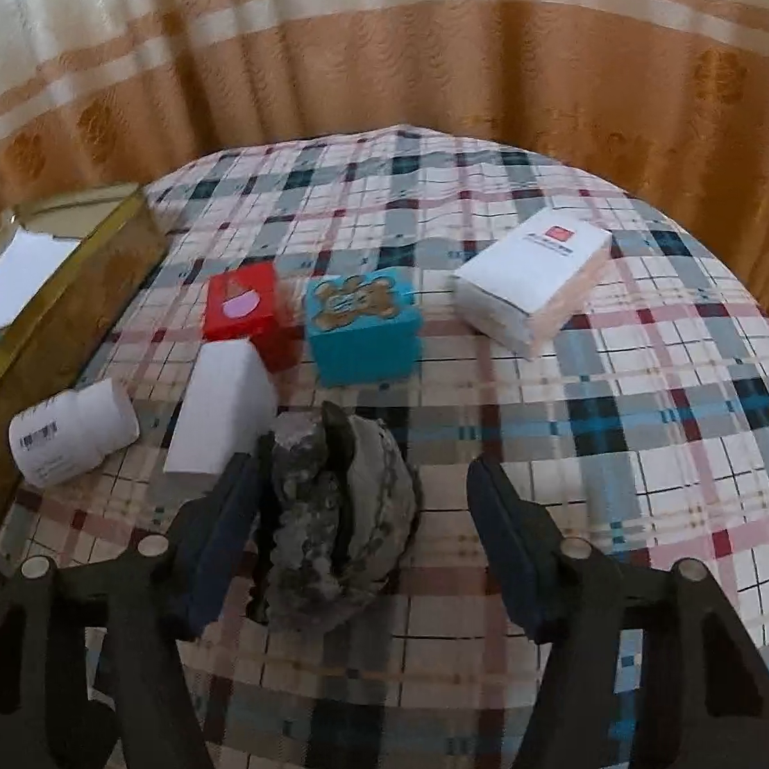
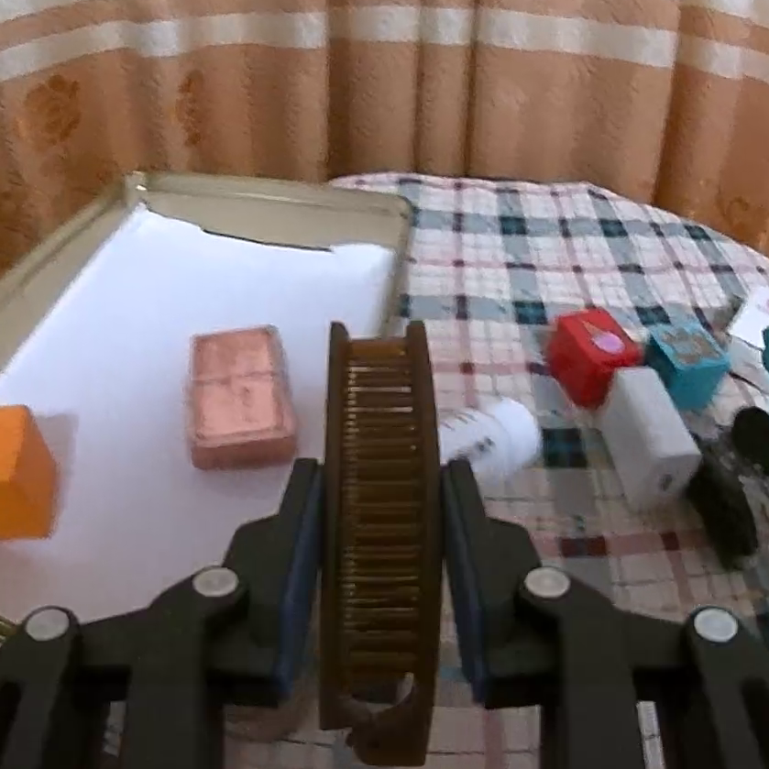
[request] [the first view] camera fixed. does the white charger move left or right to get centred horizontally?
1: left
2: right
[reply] 2
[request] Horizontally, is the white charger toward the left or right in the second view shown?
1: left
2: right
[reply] 2
